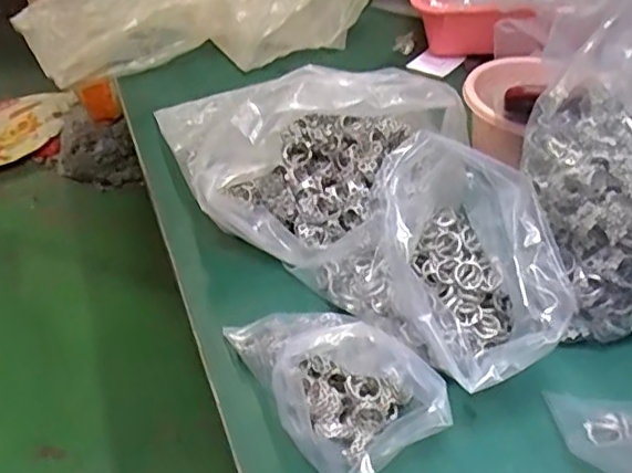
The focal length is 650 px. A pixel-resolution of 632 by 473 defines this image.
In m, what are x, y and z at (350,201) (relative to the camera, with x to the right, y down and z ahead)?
(0.028, -0.029, 0.531)

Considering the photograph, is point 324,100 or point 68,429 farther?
point 68,429

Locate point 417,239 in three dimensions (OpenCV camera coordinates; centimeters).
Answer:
(7.6, 0.2, 48.1)

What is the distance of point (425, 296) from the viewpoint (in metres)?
0.46

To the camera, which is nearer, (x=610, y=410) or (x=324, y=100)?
(x=610, y=410)

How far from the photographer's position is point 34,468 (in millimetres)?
1198

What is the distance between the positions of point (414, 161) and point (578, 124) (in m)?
0.12

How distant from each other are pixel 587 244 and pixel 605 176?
0.156 ft

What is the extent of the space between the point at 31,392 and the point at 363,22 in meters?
0.99

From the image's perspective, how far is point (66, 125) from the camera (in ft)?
5.43

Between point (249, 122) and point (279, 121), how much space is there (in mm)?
26

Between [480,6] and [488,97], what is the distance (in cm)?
17.9

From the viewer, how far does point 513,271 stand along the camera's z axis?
0.40 meters

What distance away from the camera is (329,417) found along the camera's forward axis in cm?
40.3

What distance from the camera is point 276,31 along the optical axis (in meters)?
0.77

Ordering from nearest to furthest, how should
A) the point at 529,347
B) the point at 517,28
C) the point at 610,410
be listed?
the point at 529,347 → the point at 610,410 → the point at 517,28

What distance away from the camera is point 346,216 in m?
0.53

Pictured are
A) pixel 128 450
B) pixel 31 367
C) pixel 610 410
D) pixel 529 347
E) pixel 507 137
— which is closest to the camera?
pixel 529 347

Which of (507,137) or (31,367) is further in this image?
(31,367)

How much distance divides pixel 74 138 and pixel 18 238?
0.28m

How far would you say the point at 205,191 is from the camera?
50.3 cm

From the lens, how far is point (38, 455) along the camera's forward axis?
1219 millimetres

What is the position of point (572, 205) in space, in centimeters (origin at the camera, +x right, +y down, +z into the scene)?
(17.3, -2.1, 43.5)
